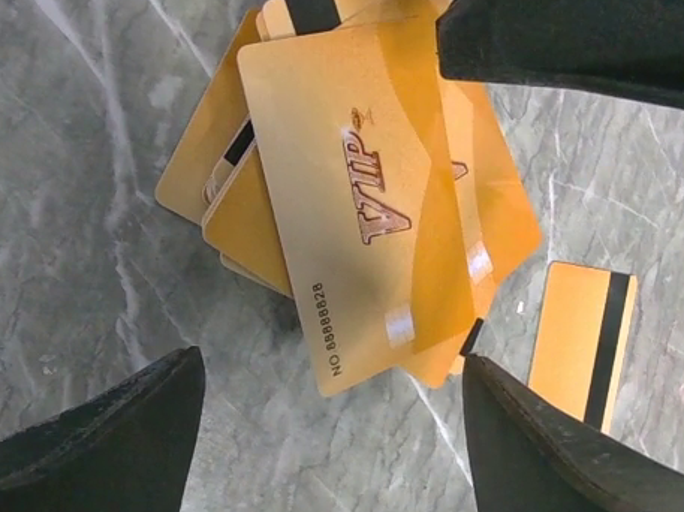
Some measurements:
Operator: If the left side of the image is trimmed away right up to the gripper, is the gold credit card at (590, 297) removed?
Robot: no
Operator: Which way should the camera pan to push the gold credit card at (590, 297) further from the centre of the view, right or left?
Robot: left
Operator: Pulled directly away from the camera, would the top gold VIP card at (339, 84) lead the way ahead of the gold credit card at (590, 297)?
Robot: no
